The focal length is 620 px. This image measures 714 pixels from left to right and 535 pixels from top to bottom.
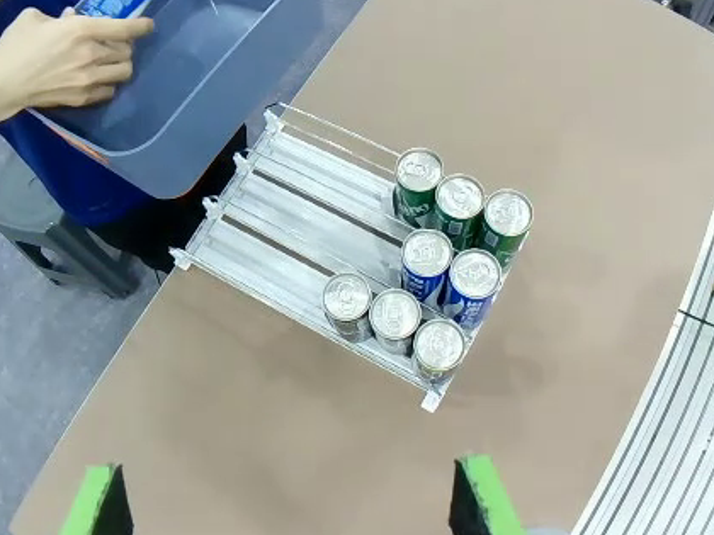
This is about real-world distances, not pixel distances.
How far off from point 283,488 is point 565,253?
0.448 metres

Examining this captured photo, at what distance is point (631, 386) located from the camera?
689mm

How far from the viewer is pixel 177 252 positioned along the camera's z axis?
77.0 centimetres

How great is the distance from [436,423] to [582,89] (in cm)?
51.2

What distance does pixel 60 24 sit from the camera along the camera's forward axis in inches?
18.37

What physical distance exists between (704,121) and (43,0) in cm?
88.2

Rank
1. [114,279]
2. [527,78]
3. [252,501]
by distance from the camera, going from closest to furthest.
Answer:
[252,501], [527,78], [114,279]

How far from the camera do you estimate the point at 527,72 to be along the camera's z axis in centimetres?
83.5

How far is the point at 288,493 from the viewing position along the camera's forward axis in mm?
677

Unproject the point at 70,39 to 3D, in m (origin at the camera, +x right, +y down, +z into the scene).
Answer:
(-0.246, -0.203, 0.471)

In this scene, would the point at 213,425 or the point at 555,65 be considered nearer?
the point at 213,425

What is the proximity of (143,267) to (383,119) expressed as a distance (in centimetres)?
114.2

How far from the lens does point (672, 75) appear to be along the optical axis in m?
0.823

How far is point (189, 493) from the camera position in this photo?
2.236 feet

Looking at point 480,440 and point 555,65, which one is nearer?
point 480,440

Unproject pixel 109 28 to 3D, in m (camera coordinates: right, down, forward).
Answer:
(-0.217, -0.217, 0.489)

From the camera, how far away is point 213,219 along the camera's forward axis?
2.584 ft
